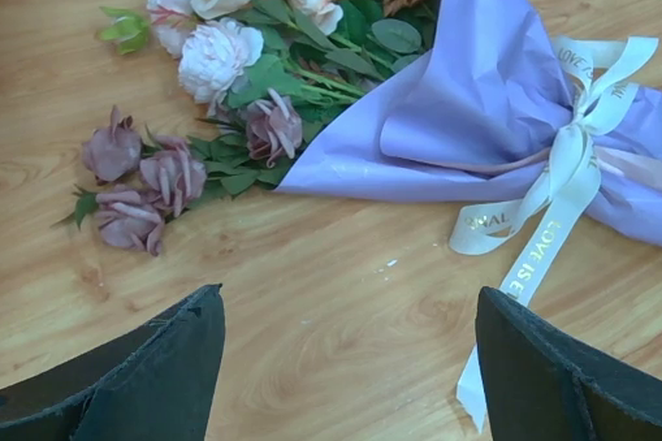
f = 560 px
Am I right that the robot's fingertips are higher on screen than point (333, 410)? Yes
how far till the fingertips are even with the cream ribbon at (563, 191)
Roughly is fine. Around 21 cm
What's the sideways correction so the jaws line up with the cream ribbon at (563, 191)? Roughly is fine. Right 16 cm
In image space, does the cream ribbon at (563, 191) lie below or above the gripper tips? Above
